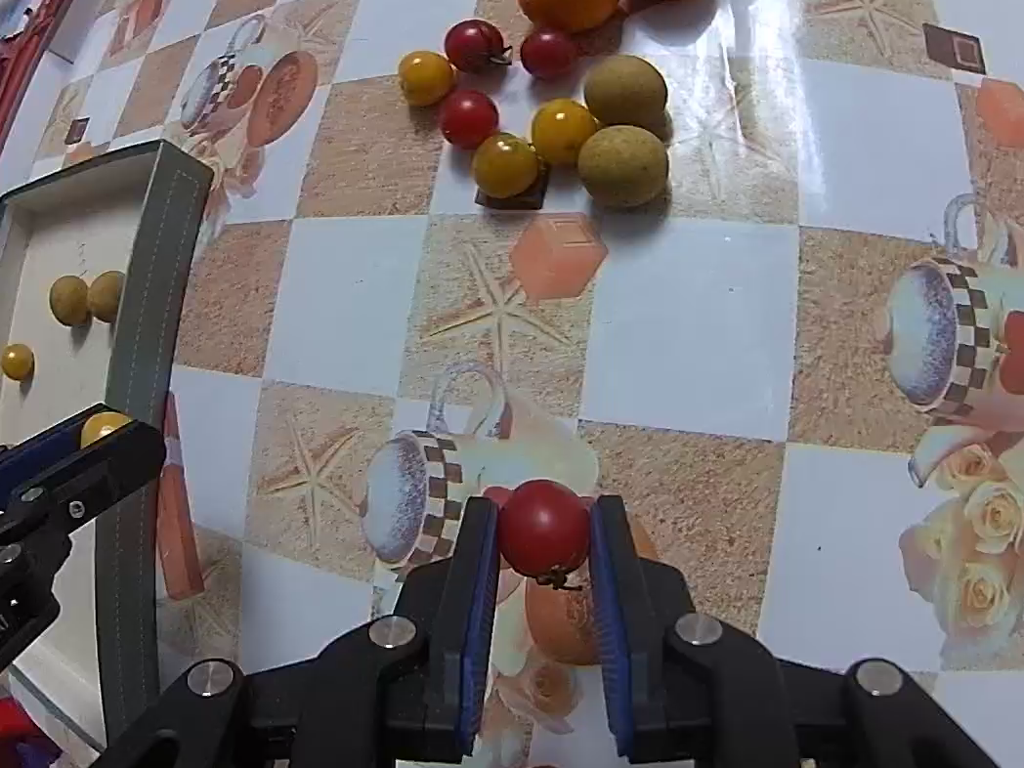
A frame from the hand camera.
Is the brown-green fruit at pixel column 622, row 168's width under 40 mm?

Yes.

Which is the far one, the tan round fruit at pixel column 68, row 292 or the brown-green fruit at pixel column 622, row 168?

The tan round fruit.

